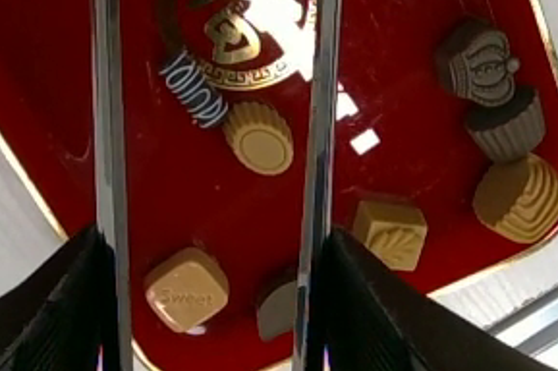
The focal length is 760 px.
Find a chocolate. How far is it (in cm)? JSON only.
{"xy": [474, 62], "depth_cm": 24.1}
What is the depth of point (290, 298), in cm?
27.3
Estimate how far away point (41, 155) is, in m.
0.248
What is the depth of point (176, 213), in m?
0.268
